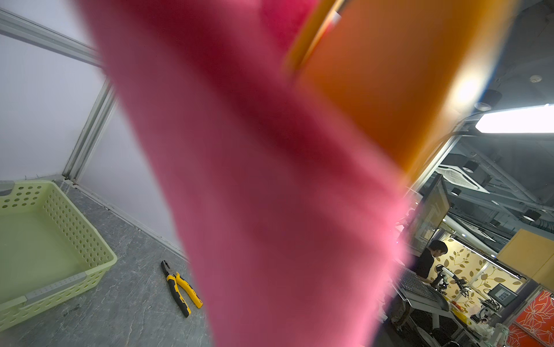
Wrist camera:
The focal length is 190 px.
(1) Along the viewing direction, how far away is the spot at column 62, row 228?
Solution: 491 mm
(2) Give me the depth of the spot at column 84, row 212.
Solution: 592 mm
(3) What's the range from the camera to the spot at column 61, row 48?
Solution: 468 mm
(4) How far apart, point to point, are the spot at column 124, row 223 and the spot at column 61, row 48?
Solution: 473 mm
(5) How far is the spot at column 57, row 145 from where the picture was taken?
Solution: 604 mm
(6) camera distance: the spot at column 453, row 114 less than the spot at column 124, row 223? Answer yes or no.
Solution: yes
